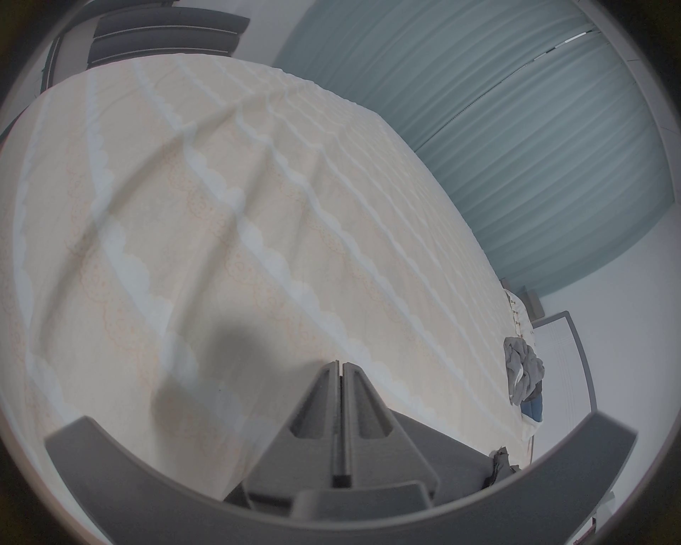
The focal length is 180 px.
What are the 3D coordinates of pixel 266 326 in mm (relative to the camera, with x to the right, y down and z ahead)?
(-42, 31, 99)

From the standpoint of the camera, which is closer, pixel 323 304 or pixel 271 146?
pixel 323 304

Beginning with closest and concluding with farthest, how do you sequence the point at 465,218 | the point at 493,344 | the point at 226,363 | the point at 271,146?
the point at 226,363 → the point at 271,146 → the point at 493,344 → the point at 465,218

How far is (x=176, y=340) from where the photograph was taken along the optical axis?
0.066 m

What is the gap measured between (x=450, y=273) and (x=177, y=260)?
0.391 metres

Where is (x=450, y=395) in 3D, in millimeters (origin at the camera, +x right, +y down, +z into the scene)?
(136, 151, 179)

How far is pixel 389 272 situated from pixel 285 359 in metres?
0.140

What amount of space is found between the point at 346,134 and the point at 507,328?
92.7cm

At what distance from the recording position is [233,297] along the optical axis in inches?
3.67

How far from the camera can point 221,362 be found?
76 mm

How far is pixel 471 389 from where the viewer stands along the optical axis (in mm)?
216

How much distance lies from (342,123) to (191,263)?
419mm

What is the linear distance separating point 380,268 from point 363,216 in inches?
2.61

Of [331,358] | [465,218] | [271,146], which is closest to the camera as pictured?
[331,358]

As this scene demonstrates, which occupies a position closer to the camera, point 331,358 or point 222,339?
point 222,339

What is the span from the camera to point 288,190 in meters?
0.151

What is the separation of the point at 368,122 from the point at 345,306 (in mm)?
683

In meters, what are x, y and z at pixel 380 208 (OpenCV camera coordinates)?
(0.056, -0.090, 0.246)

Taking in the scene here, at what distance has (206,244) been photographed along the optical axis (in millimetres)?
93

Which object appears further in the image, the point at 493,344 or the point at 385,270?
the point at 493,344

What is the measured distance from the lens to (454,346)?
22.7cm

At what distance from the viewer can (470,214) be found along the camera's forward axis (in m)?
1.218

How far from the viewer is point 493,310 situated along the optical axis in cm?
50.7
